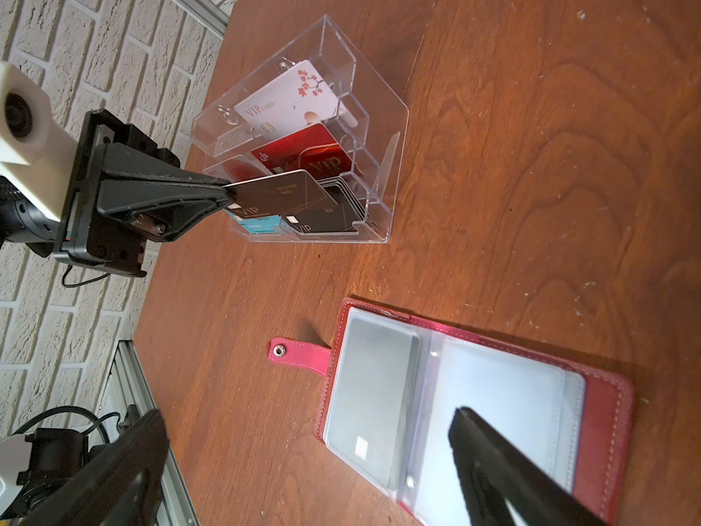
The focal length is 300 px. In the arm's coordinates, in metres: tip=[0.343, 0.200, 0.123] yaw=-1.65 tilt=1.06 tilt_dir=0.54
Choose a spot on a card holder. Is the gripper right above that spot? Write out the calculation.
Card holder: pixel (422, 367)
Where the gripper would land: (442, 397)
Offset right in the image ≈ -0.010 m
Offset up in the image ≈ 0.015 m
Image right, in the arm's axes = (cos(yaw), sin(yaw)) = (cos(-1.65), sin(-1.65)) = (-0.079, -0.997)
Image up, in the arm's axes = (-sin(yaw), cos(yaw)) = (0.997, -0.079)
Move = offset right × image right + offset up × image up = -0.010 × (-0.079, -0.997) + 0.015 × (0.997, -0.079) = (0.016, 0.009) m
Target = tip + move = (0.343, 0.200) + (0.016, 0.009) = (0.359, 0.209) m
Distance to move = √(0.016² + 0.009²) = 0.018 m
Lined up (within 0.02 m)? 0.018 < 0.02, so yes
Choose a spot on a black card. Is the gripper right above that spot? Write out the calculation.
Black card: pixel (288, 192)
Where the gripper would land: (442, 397)
Offset right in the image ≈ -0.053 m
Offset up in the image ≈ 0.116 m
Image right, in the arm's axes = (cos(yaw), sin(yaw)) = (cos(-1.65), sin(-1.65)) = (-0.079, -0.997)
Image up, in the arm's axes = (-sin(yaw), cos(yaw)) = (0.997, -0.079)
Move = offset right × image right + offset up × image up = -0.053 × (-0.079, -0.997) + 0.116 × (0.997, -0.079) = (0.120, 0.044) m
Target = tip + move = (0.343, 0.200) + (0.120, 0.044) = (0.463, 0.244) m
Distance to move = √(0.120² + 0.044²) = 0.128 m
Lined up (within 0.02 m)? 0.128 ≥ 0.02, so no
